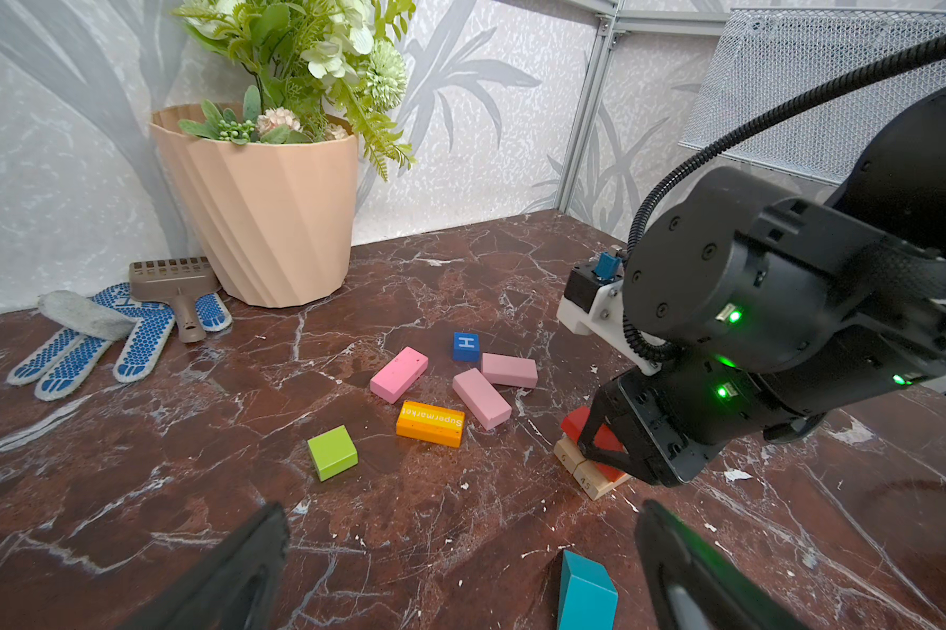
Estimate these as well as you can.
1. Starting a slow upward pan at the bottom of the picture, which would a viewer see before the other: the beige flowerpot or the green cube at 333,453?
The green cube.
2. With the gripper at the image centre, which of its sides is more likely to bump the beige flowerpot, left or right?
Left.
